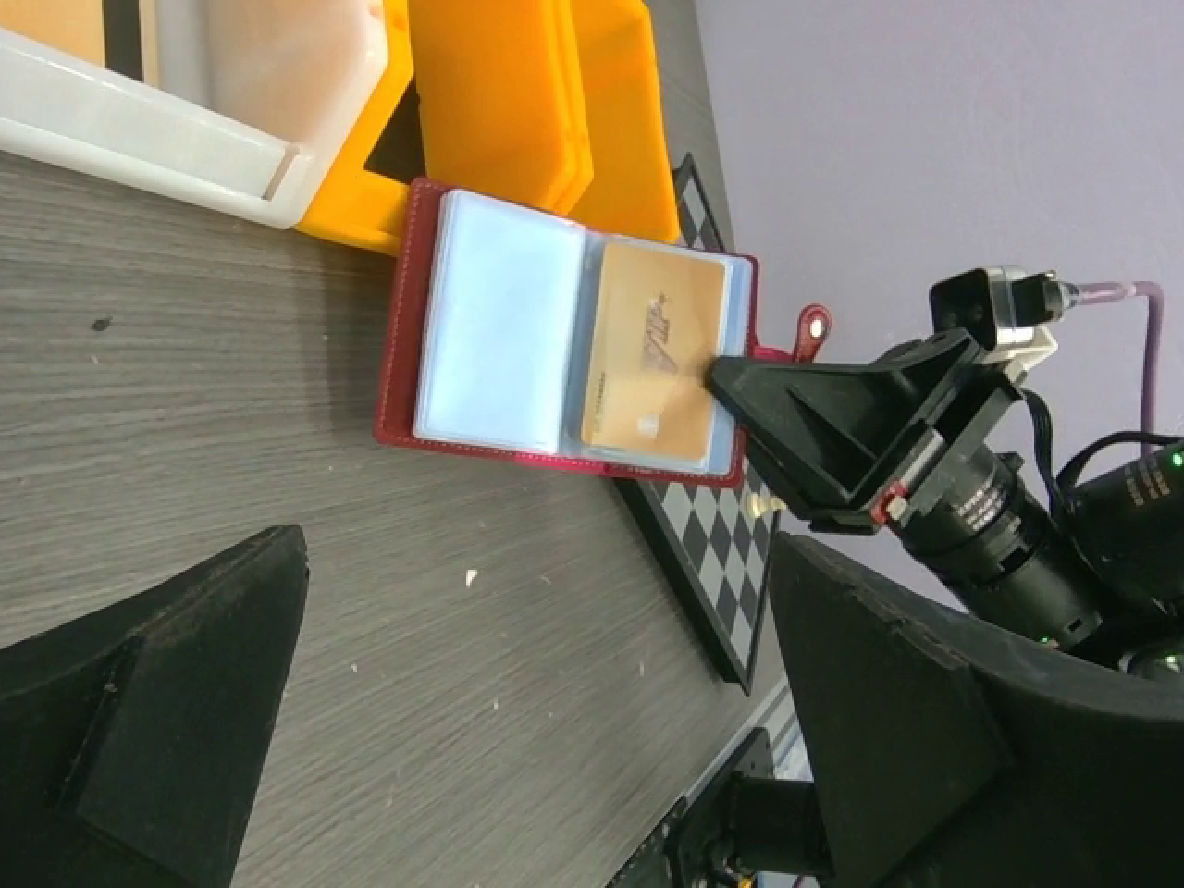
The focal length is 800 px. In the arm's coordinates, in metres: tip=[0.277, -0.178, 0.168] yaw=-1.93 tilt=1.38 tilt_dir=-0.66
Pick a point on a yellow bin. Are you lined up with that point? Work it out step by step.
Yellow bin: at (530, 69)
Going straight down, the gripper lands at: (89, 609)
Gap right in the image ≈ 0.110 m
Gap up in the image ≈ 0.250 m
Image right, in the arm's axes = (cos(yaw), sin(yaw)) = (cos(-1.93), sin(-1.93)) = (-0.352, -0.936)
Image up, in the arm's axes = (-sin(yaw), cos(yaw)) = (0.936, -0.352)
Move = gap right × image right + gap up × image up = 0.110 × (-0.352, -0.936) + 0.250 × (0.936, -0.352) = (0.195, -0.191) m
Target = tip + move = (0.277, -0.178) + (0.195, -0.191) = (0.472, -0.369) m
Distance to move = √(0.195² + (-0.191)²) = 0.273 m
Lined up (within 0.02 m)? 0.273 ≥ 0.02, so no
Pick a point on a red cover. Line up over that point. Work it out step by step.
Red cover: at (415, 263)
Going straight down, the gripper lands at: (89, 609)
Gap right in the image ≈ 0.070 m
Gap up in the image ≈ 0.134 m
Image right, in the arm's axes = (cos(yaw), sin(yaw)) = (cos(-1.93), sin(-1.93)) = (-0.352, -0.936)
Image up, in the arm's axes = (-sin(yaw), cos(yaw)) = (0.936, -0.352)
Move = gap right × image right + gap up × image up = 0.070 × (-0.352, -0.936) + 0.134 × (0.936, -0.352) = (0.101, -0.113) m
Target = tip + move = (0.277, -0.178) + (0.101, -0.113) = (0.378, -0.291) m
Distance to move = √(0.101² + (-0.113)²) = 0.152 m
Already lined up (within 0.02 m)? 0.152 ≥ 0.02, so no
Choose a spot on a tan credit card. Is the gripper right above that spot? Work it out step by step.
Tan credit card: at (661, 285)
Going straight down, the gripper lands at: (89, 609)
Gap right in the image ≈ 0.148 m
Gap up in the image ≈ 0.142 m
Image right, in the arm's axes = (cos(yaw), sin(yaw)) = (cos(-1.93), sin(-1.93)) = (-0.352, -0.936)
Image up, in the arm's axes = (-sin(yaw), cos(yaw)) = (0.936, -0.352)
Move = gap right × image right + gap up × image up = 0.148 × (-0.352, -0.936) + 0.142 × (0.936, -0.352) = (0.081, -0.189) m
Target = tip + move = (0.277, -0.178) + (0.081, -0.189) = (0.358, -0.367) m
Distance to move = √(0.081² + (-0.189)²) = 0.206 m
Lined up (within 0.02 m)? 0.206 ≥ 0.02, so no
